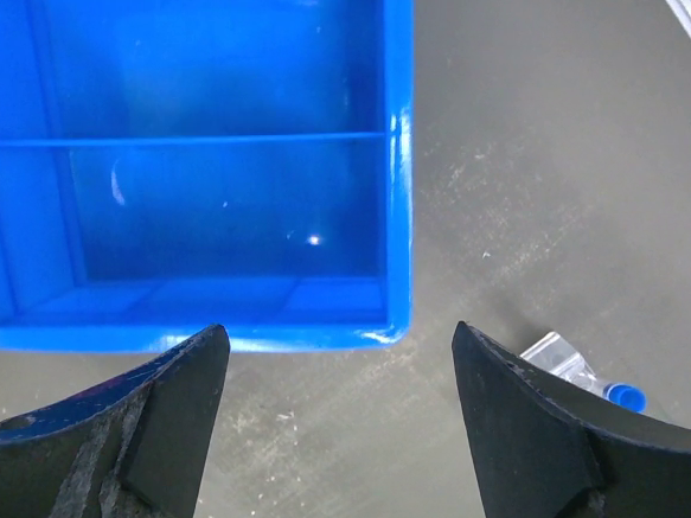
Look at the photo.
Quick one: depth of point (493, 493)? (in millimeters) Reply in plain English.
In camera coordinates, point (493, 493) has a depth of 107 millimeters.

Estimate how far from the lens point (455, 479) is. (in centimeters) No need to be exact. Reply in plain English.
In this image, the depth of point (455, 479) is roughly 32 centimeters.

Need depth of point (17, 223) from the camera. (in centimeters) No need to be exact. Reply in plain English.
In camera coordinates, point (17, 223) has a depth of 23 centimeters.

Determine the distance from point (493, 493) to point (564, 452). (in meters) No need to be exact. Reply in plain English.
Point (493, 493) and point (564, 452) sit about 0.04 meters from each other.

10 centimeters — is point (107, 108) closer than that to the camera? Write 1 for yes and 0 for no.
0

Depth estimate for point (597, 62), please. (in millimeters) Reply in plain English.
The estimated depth of point (597, 62) from the camera is 256 millimeters.

